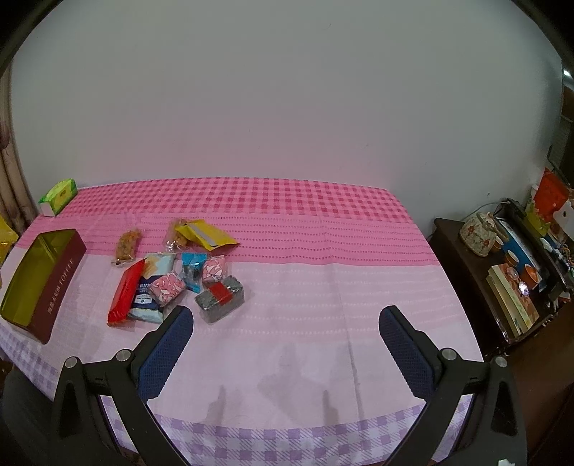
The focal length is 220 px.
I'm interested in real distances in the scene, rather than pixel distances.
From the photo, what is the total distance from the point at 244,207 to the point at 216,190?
106 millimetres

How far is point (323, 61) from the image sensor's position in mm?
363

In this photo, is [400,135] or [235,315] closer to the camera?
[235,315]

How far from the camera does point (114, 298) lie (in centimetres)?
24.8

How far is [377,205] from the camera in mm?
510

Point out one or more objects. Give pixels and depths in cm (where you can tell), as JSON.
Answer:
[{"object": "dark side cabinet", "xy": [471, 272], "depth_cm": 46.1}, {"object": "smaller yellow pouch", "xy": [206, 235], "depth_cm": 34.3}, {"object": "tin", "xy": [40, 283]}, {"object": "red band", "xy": [221, 298]}]

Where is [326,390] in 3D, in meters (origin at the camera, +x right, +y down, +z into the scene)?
(0.046, 0.169, 0.211)

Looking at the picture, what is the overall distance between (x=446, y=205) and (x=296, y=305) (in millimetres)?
668

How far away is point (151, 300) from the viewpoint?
257 mm

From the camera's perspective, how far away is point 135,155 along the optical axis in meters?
0.48

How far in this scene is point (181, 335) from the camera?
0.09 meters

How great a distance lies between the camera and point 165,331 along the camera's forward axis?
80 millimetres

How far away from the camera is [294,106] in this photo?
440 mm

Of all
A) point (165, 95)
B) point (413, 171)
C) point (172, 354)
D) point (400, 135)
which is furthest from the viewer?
point (413, 171)

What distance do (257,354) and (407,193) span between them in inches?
23.98

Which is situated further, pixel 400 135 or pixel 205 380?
pixel 400 135

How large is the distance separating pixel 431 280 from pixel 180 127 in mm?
649

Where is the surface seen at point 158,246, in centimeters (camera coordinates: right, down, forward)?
(-23.1, 0.6, 35.5)
